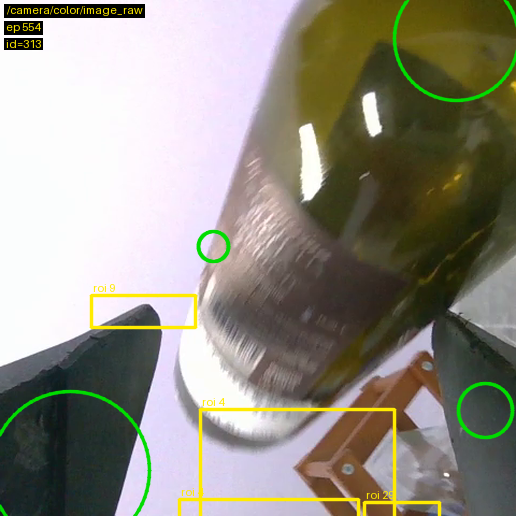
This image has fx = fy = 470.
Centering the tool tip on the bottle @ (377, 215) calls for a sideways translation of 0.8 inches to the right.
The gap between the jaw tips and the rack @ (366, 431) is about 9.2 inches.
